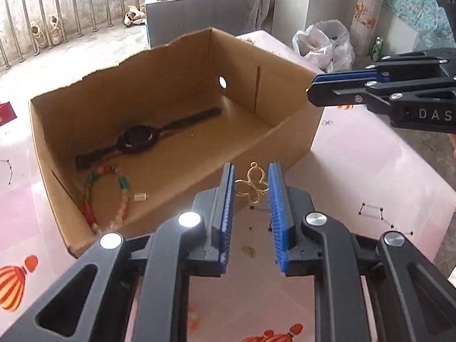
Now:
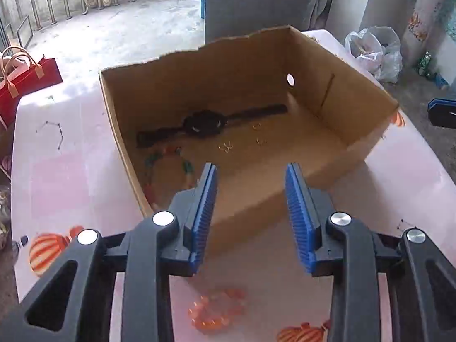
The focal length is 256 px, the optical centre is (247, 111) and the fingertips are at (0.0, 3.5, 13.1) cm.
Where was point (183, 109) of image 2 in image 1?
[116, 127]
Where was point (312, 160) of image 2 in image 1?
[250, 157]
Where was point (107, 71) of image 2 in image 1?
[35, 98]
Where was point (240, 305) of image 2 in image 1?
[191, 319]
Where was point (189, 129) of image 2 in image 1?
[123, 146]
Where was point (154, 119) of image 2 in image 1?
[89, 141]
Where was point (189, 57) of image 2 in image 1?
[111, 73]
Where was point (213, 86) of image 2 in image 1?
[141, 98]
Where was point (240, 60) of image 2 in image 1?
[163, 66]
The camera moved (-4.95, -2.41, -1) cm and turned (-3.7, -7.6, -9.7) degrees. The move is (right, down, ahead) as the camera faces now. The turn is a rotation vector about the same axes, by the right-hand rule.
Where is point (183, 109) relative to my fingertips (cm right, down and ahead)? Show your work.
Match in image 1: (116, 127)
Lens distortion: too large to triangulate
Depth by eye ~ 36.8 cm
Right of the camera = (x - centre x) * depth / focal length = (183 - 247) * 36.8 / 256 = -9.2 cm
Down from the camera = (y - centre y) * depth / focal length = (109 - 111) * 36.8 / 256 = -0.3 cm
Offset = (right, down, depth) - fingertips = (-9.2, -0.3, 36.8) - (0.0, 3.5, 13.1) = (-9.2, -3.8, 23.7) cm
Between the fingers? no
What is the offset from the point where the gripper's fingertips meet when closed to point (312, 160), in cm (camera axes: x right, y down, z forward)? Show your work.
Match in image 1: (250, 157)
Lens distortion: small
With the camera's turn undone = (250, 157) rotated by (3.7, 7.6, 9.7) degrees = (277, 143)
Disparity in x = 277 - 312 = -35 px
Pixels from centre = 277 - 247 = 30 px
Depth = (focal length * move right - pixels from centre * move ahead) / disparity = (256 * (-4.95) - 30 * (-1)) / (-35) = (-1267.2 - (-30)) / (-35) = -1237.2 / (-35) = 35.3 cm
Right of the camera ~ 9.4 cm
Down from the camera ~ 7.1 cm
Offset = (right, down, depth) - fingertips = (9.4, 7.1, 35.3) - (0.0, 3.5, 13.1) = (9.4, 3.6, 22.2) cm
Between the fingers? no
